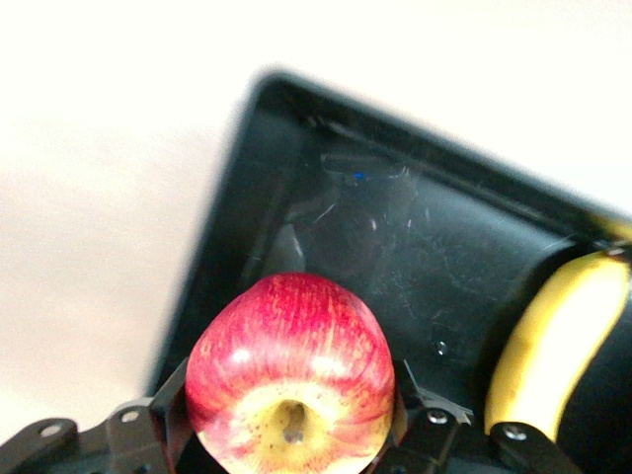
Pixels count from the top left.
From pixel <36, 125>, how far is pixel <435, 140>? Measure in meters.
0.286 m
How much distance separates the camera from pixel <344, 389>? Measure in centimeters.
11.2 cm
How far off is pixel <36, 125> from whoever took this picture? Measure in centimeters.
27.8 cm
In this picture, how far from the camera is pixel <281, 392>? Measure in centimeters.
11.3 cm
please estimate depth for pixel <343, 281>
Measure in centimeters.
27.0 cm
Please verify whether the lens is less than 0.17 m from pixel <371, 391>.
yes
